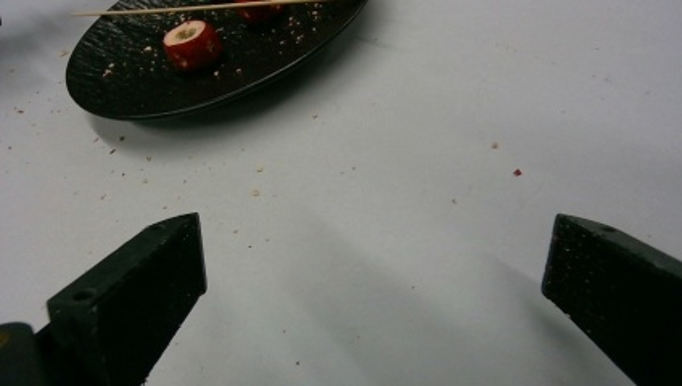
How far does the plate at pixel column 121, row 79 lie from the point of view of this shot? Roughly 213 mm.
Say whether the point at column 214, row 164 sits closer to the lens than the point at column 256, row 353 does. No
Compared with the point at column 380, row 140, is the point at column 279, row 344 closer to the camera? Yes
